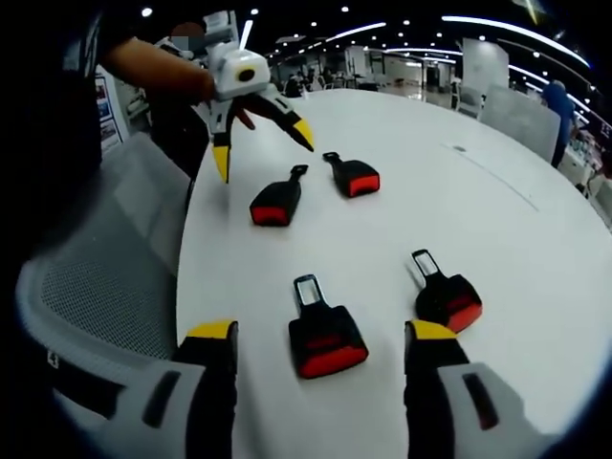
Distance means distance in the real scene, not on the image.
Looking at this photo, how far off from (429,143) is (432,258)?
0.362 m

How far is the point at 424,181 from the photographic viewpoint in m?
0.277

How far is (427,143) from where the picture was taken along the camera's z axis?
1.263ft

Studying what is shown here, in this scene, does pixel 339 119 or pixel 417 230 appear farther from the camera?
pixel 339 119

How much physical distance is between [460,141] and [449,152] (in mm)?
140

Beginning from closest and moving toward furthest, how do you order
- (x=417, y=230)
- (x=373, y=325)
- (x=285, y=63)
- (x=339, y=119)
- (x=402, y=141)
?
(x=373, y=325) < (x=417, y=230) < (x=402, y=141) < (x=339, y=119) < (x=285, y=63)

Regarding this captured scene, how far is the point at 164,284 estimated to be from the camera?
21.0cm

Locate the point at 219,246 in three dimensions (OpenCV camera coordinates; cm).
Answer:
(-11.7, 1.5, 23.3)

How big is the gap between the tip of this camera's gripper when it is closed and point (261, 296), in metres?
0.074

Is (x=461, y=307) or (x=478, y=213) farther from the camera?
(x=478, y=213)

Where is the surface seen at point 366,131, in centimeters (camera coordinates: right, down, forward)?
(13.8, -26.7, 46.2)

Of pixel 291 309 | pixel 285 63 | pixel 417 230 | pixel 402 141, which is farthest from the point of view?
pixel 285 63

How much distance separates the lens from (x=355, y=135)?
0.444 metres

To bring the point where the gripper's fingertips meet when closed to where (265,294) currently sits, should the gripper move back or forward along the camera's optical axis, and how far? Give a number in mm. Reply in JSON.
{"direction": "forward", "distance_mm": 54}

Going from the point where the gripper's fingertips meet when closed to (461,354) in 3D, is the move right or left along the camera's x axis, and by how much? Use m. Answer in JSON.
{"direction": "right", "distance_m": 0.060}

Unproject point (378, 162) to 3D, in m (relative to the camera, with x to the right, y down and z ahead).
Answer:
(0.116, -0.129, 0.332)

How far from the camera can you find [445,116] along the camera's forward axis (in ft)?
2.056

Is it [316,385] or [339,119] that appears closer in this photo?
[316,385]

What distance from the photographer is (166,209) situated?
0.961 ft

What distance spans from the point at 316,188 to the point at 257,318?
0.198 m

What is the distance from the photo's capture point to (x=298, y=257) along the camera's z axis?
206mm

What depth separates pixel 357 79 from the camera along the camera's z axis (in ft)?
14.369

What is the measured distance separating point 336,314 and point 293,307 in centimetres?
4.9

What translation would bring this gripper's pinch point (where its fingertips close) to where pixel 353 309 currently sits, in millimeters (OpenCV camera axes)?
(29, 1, 33)

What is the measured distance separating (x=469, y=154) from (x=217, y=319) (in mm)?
565

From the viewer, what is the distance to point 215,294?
185mm
